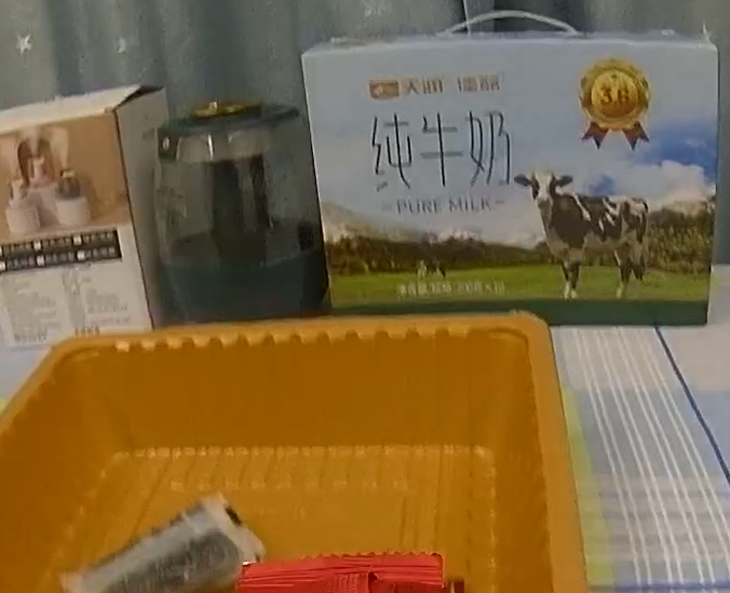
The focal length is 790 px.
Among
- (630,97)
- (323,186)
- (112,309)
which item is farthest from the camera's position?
(112,309)

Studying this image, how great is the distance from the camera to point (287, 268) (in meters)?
0.574

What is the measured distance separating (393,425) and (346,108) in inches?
8.82

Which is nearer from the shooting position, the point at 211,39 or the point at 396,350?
the point at 396,350

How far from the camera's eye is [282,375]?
1.377 feet

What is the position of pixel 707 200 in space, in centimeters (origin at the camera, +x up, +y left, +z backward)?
(7.4, -23.1, -51.6)

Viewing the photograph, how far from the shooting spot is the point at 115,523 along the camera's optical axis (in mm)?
388

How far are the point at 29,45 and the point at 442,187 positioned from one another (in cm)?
47.8

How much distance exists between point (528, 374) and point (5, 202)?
419 mm

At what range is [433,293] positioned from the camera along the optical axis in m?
0.567

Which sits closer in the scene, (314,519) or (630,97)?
(314,519)

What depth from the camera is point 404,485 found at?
0.394m

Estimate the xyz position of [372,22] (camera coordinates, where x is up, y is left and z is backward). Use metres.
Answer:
(0.230, -0.007, -0.646)

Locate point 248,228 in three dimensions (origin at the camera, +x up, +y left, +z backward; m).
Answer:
(0.049, 0.080, -0.565)

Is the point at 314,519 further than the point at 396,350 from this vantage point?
No

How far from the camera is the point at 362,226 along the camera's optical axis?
556mm

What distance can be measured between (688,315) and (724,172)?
22.7 centimetres

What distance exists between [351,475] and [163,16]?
534 mm

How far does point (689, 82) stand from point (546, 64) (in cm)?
9.4

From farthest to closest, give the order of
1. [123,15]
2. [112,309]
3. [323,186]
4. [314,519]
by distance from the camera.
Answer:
[123,15], [112,309], [323,186], [314,519]

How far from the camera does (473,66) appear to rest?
50.8cm

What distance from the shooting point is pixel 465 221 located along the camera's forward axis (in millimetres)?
546

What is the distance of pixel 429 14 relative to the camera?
64.1 centimetres
